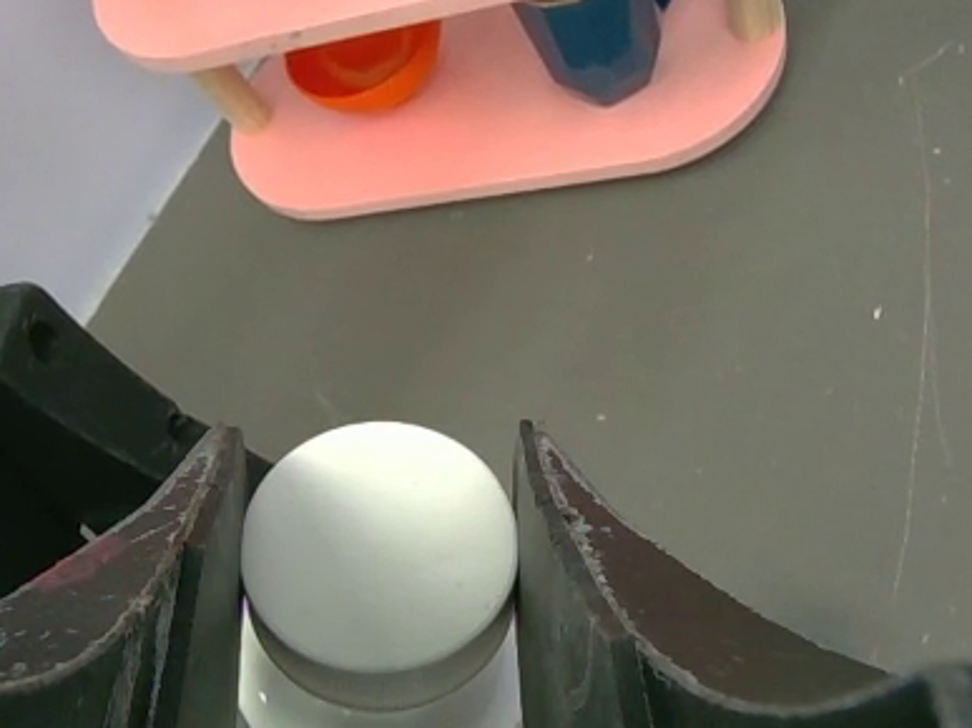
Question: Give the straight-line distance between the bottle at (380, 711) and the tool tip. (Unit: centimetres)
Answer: 4 cm

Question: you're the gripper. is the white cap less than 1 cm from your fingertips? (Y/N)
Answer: N

